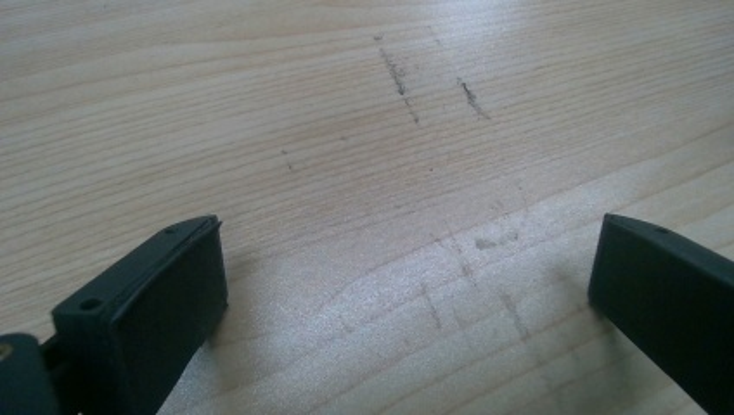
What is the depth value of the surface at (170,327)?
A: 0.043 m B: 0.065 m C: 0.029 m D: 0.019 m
B
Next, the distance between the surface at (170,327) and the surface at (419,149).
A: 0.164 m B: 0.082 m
B
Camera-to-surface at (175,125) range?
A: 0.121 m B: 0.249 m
A
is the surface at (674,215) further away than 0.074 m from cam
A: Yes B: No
A
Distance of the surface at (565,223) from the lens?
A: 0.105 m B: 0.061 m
A
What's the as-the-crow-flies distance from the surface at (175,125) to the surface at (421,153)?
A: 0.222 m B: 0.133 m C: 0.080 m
C
